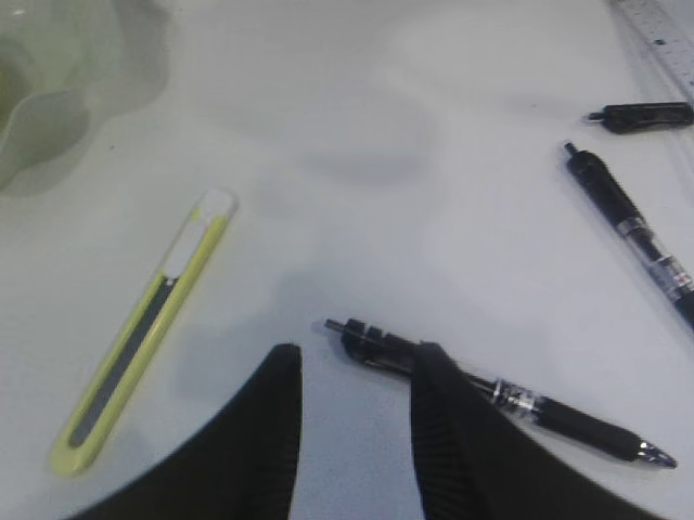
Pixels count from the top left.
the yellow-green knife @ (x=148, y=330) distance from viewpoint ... 9 inches
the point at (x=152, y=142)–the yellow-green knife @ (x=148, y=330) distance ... 4 inches
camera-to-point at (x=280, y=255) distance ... 10 inches
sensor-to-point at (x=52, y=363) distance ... 9 inches
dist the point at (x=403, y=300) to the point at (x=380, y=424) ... 2 inches
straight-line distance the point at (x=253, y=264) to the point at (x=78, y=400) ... 3 inches
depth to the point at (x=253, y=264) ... 10 inches
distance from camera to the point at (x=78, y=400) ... 8 inches
